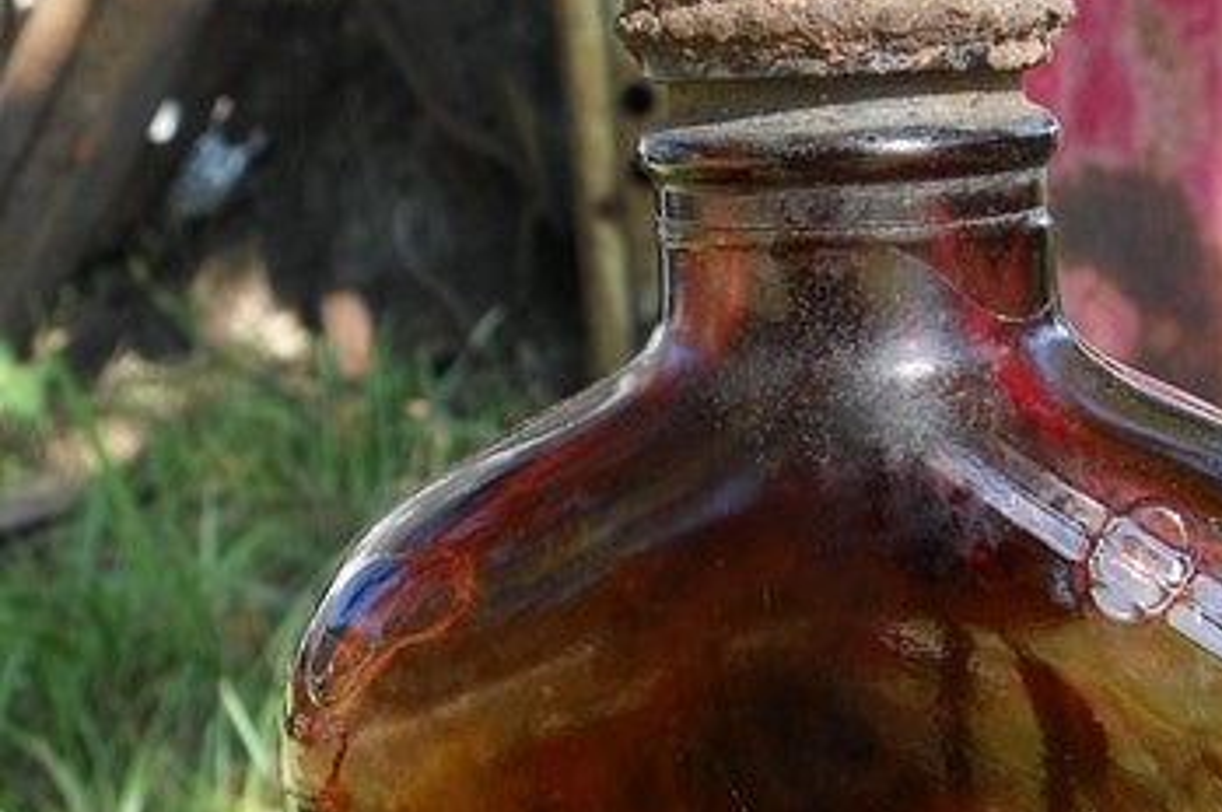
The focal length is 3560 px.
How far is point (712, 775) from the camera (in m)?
0.277
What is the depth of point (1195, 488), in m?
0.287
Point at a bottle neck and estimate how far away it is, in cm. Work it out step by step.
Position in the image: (852, 187)
Opposite edges: (653, 183), (1045, 187)
Size in the image = sqrt((1045 - 653)^2 + (187 - 183)^2) = 392 px
Actual size: about 3.0 cm
Depth = focal length * actual size / size in the image = 3560 * 3.0 / 392 = 27.2 cm
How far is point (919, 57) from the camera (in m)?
0.266
